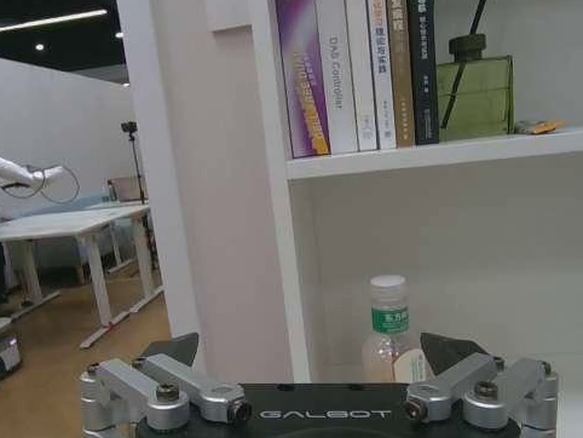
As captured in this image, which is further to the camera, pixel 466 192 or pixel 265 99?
pixel 466 192

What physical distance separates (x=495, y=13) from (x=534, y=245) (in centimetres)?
33.2

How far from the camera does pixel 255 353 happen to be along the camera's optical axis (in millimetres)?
805

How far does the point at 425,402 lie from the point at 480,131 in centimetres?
50.0

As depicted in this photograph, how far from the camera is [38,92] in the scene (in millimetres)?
4621

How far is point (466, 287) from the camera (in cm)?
72.6

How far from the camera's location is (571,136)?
17.56 inches

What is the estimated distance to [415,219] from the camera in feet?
2.360

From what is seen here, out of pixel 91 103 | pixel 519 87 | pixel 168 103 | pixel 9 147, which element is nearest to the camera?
pixel 519 87

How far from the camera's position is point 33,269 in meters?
3.713

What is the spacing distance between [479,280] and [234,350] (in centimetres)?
41.6

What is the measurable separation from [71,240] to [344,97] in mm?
4284

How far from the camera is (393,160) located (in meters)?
0.471

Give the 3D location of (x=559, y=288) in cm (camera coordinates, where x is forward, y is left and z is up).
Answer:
(70.8, -40.0, -10.4)

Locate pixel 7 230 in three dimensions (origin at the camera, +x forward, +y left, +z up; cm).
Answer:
(316.2, 190.9, -7.8)

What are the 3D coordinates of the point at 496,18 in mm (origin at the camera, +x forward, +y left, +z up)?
(657, -280, 274)

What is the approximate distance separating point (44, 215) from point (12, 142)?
93.9 cm

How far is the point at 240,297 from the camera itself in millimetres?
789

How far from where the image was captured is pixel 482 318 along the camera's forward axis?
2.401 feet

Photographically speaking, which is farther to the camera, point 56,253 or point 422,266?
point 56,253

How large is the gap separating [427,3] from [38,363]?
9.838 feet

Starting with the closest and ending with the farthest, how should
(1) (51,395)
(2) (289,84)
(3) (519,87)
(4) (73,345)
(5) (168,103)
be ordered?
1. (2) (289,84)
2. (3) (519,87)
3. (5) (168,103)
4. (1) (51,395)
5. (4) (73,345)

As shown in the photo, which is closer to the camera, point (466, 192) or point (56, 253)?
point (466, 192)
